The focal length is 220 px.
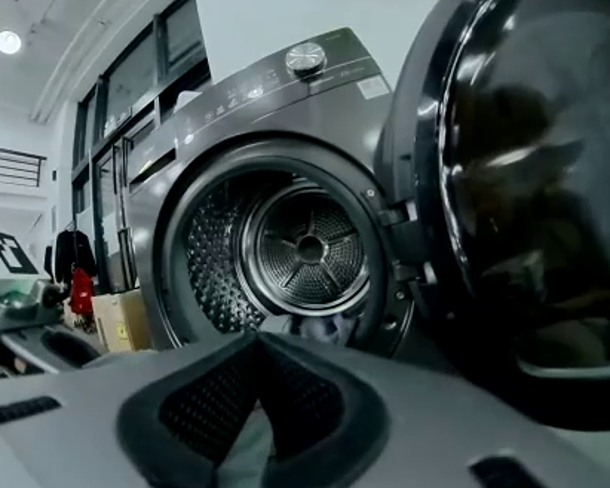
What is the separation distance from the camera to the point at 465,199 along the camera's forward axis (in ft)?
0.55

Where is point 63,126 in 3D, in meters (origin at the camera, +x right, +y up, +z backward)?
(-4.422, 2.158, -2.314)

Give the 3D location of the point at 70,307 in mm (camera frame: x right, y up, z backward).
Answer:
(-2842, -898, -1823)

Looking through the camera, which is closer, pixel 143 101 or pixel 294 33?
pixel 294 33

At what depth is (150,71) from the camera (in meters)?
2.00

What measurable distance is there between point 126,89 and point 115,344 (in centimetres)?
348.0

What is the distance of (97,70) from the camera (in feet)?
7.35

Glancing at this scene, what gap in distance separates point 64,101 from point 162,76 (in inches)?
124.67

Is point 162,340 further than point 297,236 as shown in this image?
No

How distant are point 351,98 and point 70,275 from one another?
343.8 centimetres

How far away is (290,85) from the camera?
12.03 inches

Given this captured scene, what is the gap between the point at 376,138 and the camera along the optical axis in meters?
0.29

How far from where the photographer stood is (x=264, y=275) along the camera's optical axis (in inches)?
33.27

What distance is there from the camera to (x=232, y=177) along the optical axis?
35.8cm

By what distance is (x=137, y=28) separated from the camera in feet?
6.55

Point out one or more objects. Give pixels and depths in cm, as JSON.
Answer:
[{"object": "drum", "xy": [302, 245], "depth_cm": 80.9}]

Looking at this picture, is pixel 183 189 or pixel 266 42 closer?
pixel 183 189

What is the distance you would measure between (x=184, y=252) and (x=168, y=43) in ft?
11.84
